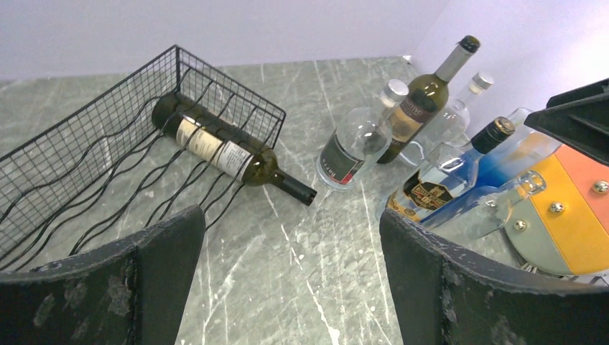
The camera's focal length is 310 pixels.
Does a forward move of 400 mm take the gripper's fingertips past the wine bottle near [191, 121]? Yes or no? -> yes
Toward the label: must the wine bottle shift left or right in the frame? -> right
